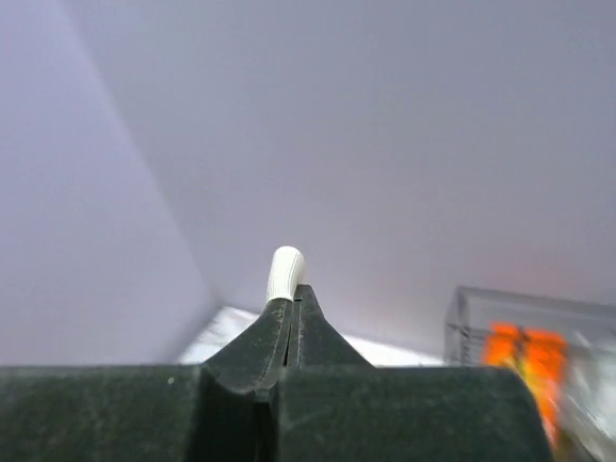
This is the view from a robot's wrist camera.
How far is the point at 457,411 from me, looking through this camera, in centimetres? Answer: 3 centimetres
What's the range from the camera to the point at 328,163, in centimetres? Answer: 67 centimetres
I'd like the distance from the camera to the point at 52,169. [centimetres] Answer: 75 centimetres
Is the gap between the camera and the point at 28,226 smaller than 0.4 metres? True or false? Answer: False
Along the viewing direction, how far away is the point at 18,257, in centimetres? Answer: 72 centimetres
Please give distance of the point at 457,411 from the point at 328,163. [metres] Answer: 0.65 metres
